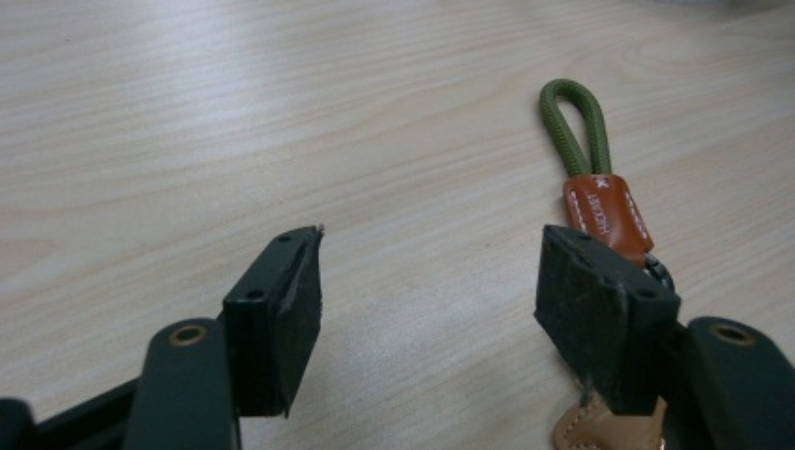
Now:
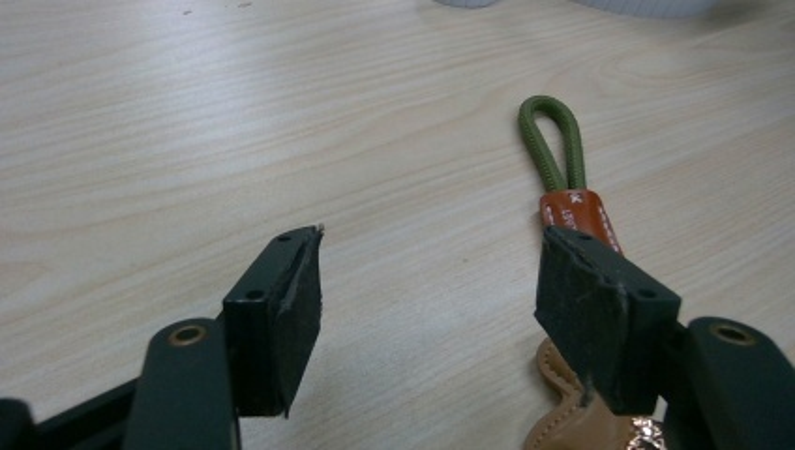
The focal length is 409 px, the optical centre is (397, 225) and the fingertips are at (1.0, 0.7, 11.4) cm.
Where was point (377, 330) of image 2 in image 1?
[398, 315]
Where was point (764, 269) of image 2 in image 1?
out of view
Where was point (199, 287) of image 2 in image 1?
[212, 269]
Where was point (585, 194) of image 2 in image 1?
[612, 179]
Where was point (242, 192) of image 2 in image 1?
[256, 172]
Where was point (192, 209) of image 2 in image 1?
[204, 189]
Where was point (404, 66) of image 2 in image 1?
[420, 48]
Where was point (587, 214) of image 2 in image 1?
[614, 199]
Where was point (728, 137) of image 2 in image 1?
[756, 125]
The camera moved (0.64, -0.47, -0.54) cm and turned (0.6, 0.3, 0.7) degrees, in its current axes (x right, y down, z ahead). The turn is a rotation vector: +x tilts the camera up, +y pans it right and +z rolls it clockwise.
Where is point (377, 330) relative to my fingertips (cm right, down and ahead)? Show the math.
Same point in image 1: (398, 315)
Lens distortion: small
Without the rotation = (398, 315) rotated by (-0.6, -0.3, -0.7) degrees = (397, 319)
Shift in x = 397 − 377 = 20 px
Pixels from centre = 397 − 397 = 0 px
Depth = (focal length × move right − pixels from centre × move ahead) / shift = (409 × 0.64 − 0 × (-0.54)) / 20 = (261.76 − 0) / 20 = 261.76 / 20 = 13.1 cm
Right of the camera = (x − centre x) × depth / focal length = (377 − 397) × 13.1 / 409 = -0.6 cm
Down from the camera = (y − centre y) × depth / focal length = (330 − 225) × 13.1 / 409 = 3.4 cm
From the fingertips = (right, down, depth) − fingertips = (-0.6, 3.4, 13.1) − (1.0, 0.7, 11.4) = (-1.6, 2.7, 1.7) cm
Is that point where the fingertips would close? no
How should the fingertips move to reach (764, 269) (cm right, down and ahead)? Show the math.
Same point in image 1: out of view, so can't triangulate
Depth by eye ≈ 16.1 cm
Right of the camera ≈ 14.6 cm
Down from the camera ≈ 1.7 cm
From the fingertips = (right, down, depth) − fingertips = (14.6, 1.7, 16.1) − (1.0, 0.7, 11.4) = (13.6, 1.0, 4.7) cm
Is that point where the fingertips would close? no
